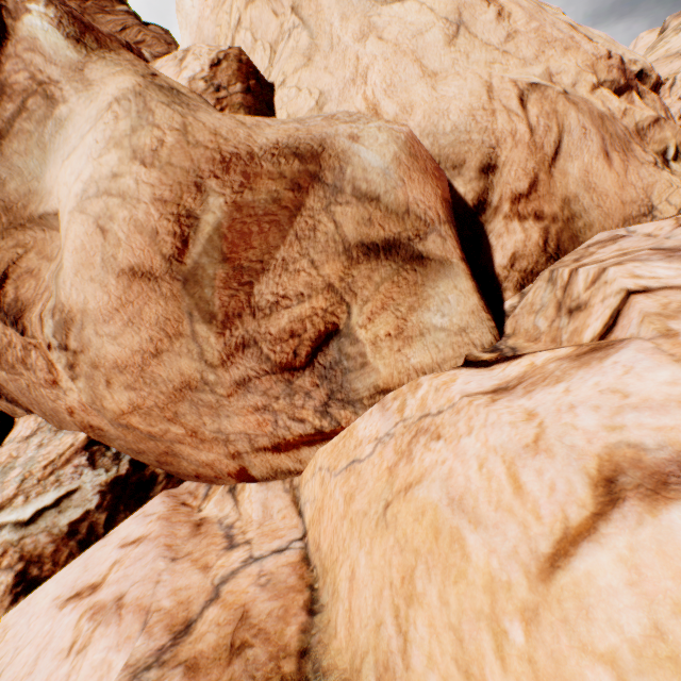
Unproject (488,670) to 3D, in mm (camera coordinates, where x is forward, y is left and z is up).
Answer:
(2127, -927, -2064)

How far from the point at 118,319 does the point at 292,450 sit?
3.60 m

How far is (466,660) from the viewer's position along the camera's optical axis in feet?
7.42

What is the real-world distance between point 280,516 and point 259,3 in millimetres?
14309

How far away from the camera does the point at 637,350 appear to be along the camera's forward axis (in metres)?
2.79

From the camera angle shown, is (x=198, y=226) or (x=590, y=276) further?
(x=198, y=226)

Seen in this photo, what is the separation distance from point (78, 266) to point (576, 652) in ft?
23.1

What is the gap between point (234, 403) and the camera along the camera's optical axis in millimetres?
5734

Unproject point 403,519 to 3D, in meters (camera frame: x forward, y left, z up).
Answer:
(3.29, -0.61, -1.73)

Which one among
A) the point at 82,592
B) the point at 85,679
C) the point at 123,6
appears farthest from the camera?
the point at 123,6

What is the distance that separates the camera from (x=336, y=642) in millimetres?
3365

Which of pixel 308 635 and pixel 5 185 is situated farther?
pixel 5 185

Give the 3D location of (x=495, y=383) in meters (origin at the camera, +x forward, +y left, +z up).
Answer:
(4.04, -1.84, -0.51)

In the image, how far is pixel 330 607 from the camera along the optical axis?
3.75m

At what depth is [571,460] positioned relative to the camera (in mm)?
2223

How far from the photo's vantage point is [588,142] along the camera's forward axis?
295 inches

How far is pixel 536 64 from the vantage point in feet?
28.5

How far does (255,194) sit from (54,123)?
4.02 m

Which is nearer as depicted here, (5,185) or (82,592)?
(82,592)

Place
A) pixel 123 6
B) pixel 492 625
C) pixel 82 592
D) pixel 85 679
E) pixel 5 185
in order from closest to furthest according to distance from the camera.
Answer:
pixel 492 625
pixel 85 679
pixel 82 592
pixel 5 185
pixel 123 6

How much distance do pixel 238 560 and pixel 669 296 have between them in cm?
610

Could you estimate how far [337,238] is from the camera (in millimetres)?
6043

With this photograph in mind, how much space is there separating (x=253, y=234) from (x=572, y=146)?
7.28 metres
